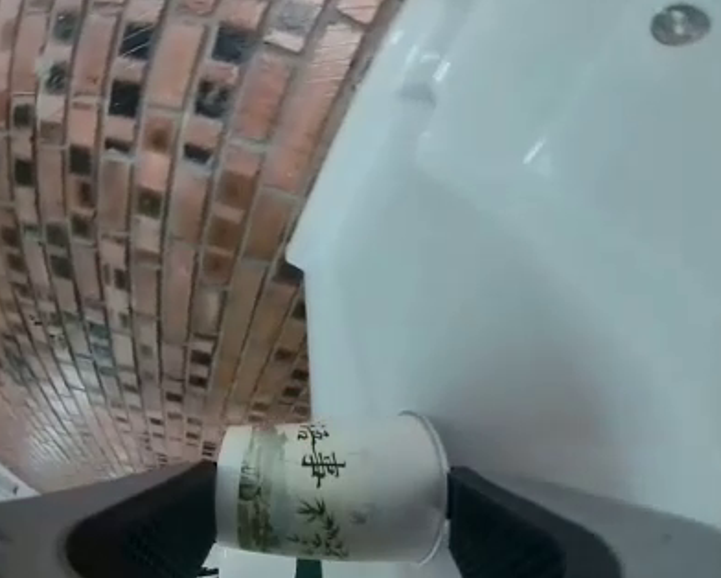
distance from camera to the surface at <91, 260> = 366 mm.
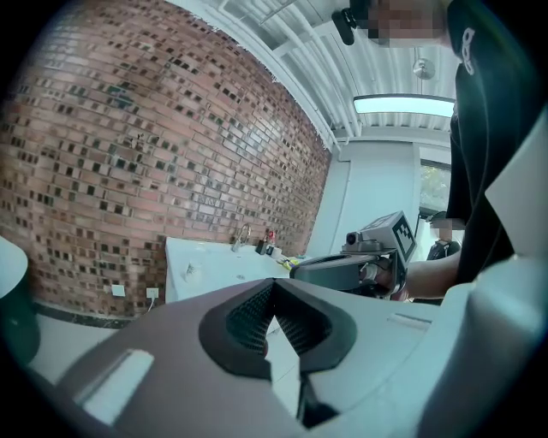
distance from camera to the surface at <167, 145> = 562 mm.
